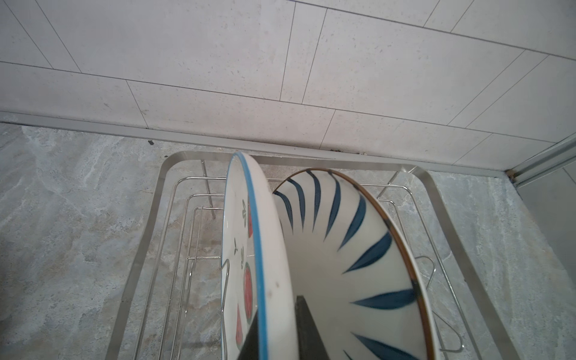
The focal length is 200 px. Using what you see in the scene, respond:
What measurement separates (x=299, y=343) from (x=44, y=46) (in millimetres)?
442

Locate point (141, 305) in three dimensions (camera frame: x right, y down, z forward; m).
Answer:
(-0.160, 0.122, 0.238)

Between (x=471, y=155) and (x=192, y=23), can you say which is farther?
(x=471, y=155)

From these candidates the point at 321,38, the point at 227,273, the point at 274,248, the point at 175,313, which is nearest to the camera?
the point at 274,248

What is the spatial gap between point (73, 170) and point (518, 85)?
2.230 ft

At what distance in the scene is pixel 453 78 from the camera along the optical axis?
0.987 feet

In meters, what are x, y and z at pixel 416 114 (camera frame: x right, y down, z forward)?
(0.244, -0.130, 0.352)

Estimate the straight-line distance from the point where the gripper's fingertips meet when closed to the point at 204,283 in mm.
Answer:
195

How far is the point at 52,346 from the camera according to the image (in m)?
0.210

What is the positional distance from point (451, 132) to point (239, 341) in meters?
0.478

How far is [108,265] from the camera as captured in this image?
0.824 feet

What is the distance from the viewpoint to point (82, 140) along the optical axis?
1.076ft

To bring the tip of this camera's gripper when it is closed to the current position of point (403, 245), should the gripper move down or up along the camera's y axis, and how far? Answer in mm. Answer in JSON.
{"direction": "up", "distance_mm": 28}

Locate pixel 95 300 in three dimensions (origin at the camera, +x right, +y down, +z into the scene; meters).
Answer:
(-0.211, 0.114, 0.234)

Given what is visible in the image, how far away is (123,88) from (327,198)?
36.8 centimetres

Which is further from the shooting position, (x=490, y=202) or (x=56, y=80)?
(x=490, y=202)

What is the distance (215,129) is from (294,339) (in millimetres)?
381

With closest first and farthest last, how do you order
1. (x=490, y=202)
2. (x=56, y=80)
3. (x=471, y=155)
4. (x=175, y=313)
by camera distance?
(x=175, y=313), (x=56, y=80), (x=490, y=202), (x=471, y=155)

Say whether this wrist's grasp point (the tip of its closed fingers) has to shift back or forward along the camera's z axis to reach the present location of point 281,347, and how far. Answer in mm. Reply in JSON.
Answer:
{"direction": "back", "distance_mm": 37}

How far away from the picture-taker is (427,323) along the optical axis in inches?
3.16

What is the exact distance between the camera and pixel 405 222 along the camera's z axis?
1.125 feet

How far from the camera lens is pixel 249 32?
257 mm

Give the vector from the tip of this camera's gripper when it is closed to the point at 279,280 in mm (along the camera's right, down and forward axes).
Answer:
(2, -26, -32)

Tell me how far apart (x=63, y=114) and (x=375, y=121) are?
0.557m

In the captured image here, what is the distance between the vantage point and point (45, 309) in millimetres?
223

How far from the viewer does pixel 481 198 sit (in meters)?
0.395

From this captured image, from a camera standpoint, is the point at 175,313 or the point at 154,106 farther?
the point at 154,106
